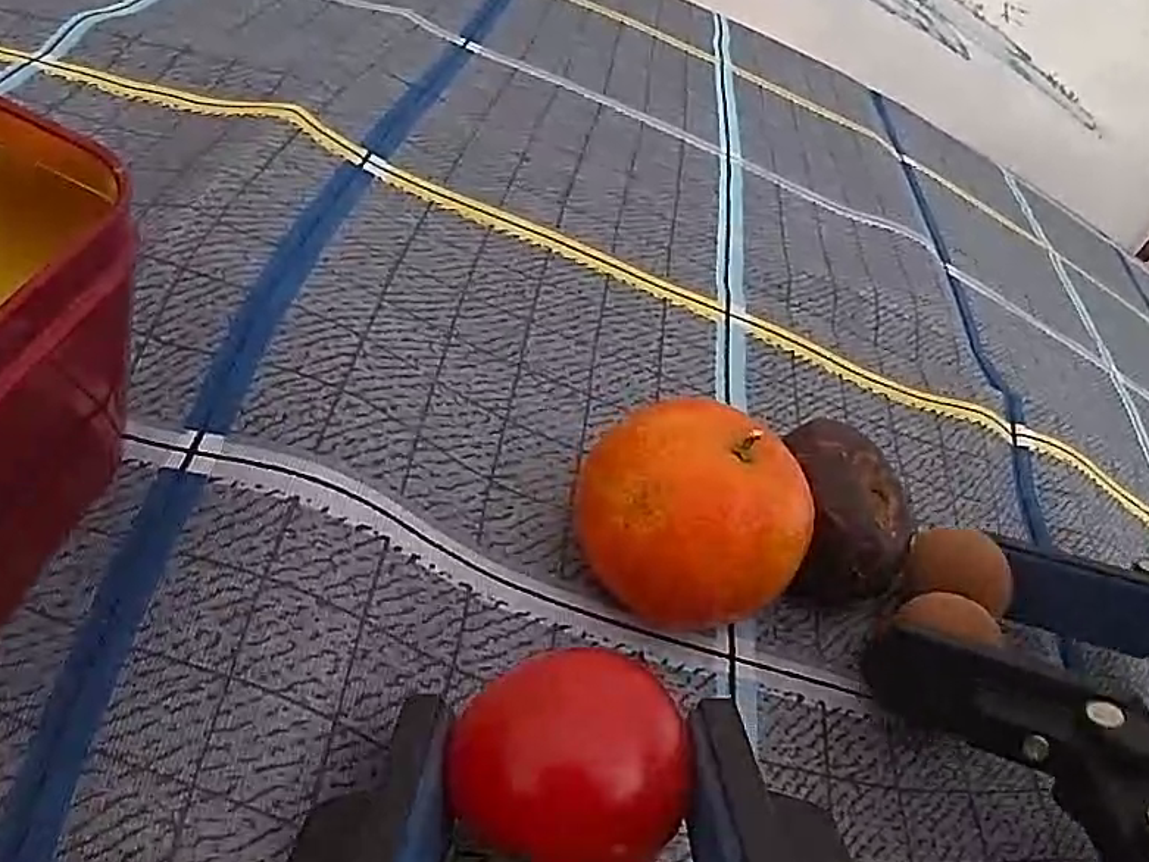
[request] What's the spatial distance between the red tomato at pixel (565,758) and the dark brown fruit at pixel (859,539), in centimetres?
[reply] 9 cm
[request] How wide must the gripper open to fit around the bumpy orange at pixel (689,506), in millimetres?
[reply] 40 mm
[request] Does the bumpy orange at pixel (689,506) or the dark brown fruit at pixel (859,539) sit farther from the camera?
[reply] the dark brown fruit
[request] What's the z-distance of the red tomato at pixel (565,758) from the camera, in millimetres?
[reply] 101 mm
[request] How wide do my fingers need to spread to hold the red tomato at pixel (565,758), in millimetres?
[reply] 29 mm
